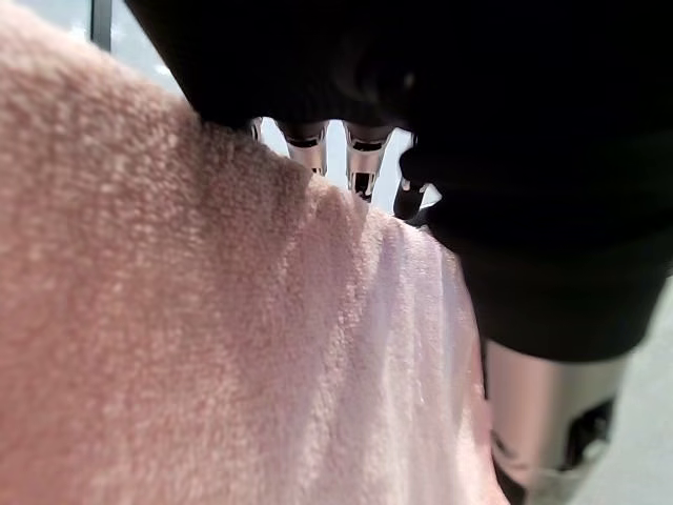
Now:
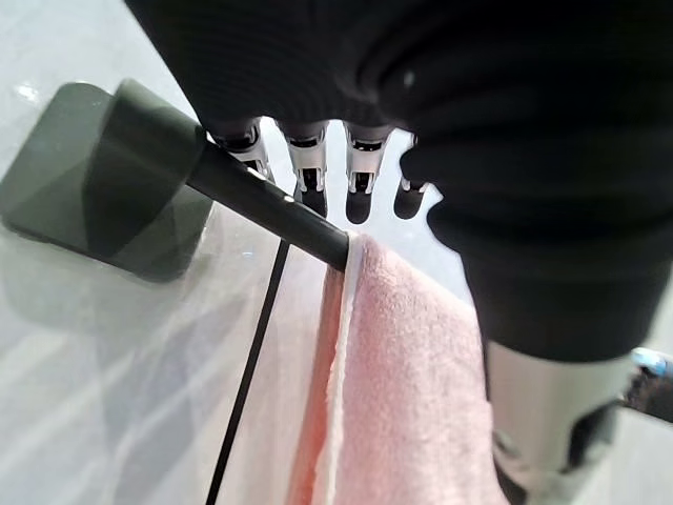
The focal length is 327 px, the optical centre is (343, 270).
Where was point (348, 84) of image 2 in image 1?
on the gripper
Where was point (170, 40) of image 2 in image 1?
on the gripper
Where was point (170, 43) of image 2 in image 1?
on the gripper
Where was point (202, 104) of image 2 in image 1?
on the gripper
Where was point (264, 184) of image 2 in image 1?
moved
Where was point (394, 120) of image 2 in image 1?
on the gripper
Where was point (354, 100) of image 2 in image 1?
on the gripper
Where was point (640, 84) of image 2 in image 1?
on the gripper
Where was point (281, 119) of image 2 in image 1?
on the gripper
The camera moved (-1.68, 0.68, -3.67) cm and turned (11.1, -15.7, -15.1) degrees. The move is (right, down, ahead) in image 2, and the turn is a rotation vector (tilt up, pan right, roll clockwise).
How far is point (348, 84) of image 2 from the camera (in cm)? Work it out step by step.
In image 1: it moves with the camera, so can't triangulate
Depth by eye ≈ 7.0 cm
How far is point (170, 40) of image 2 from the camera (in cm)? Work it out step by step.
In image 1: it moves with the camera, so can't triangulate
Depth by eye ≈ 6.5 cm
